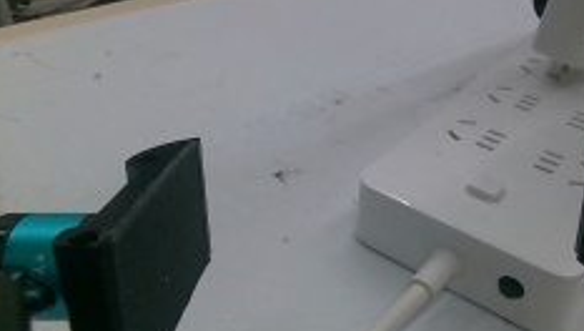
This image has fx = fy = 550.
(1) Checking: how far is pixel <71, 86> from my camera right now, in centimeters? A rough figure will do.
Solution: About 34 centimeters
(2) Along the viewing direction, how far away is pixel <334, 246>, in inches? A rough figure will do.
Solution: About 9 inches
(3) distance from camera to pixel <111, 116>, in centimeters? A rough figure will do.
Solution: About 31 centimeters
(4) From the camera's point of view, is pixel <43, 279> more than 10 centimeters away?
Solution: Nope
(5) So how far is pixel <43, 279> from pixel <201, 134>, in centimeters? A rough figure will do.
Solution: About 21 centimeters
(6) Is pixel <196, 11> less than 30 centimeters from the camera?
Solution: Nope
